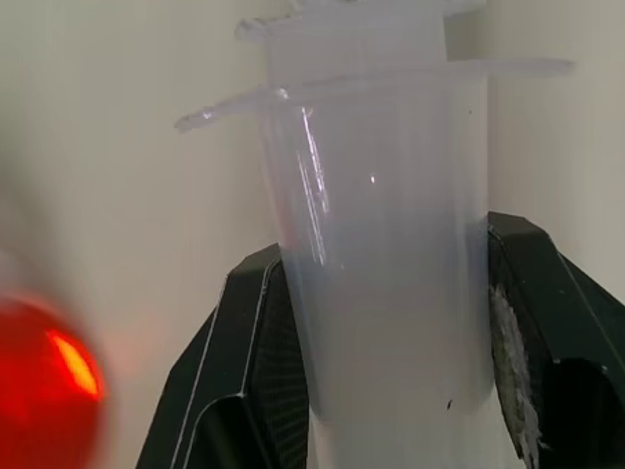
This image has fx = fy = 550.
Point (284, 262) is how far from the camera?
about 83 mm
What depth would a depth sensor at the camera report for point (290, 146)?
about 77 mm
Give me the depth of point (457, 164).
about 76 mm
How far from the camera would you say point (284, 159) is?
about 77 mm
distance from camera to point (504, 368)?
about 78 mm
depth of point (318, 163)
about 76 mm
Camera distance of point (410, 418)?
about 86 mm
In three-dimensional space, how far apart are point (457, 164) and point (504, 368)?
about 30 mm
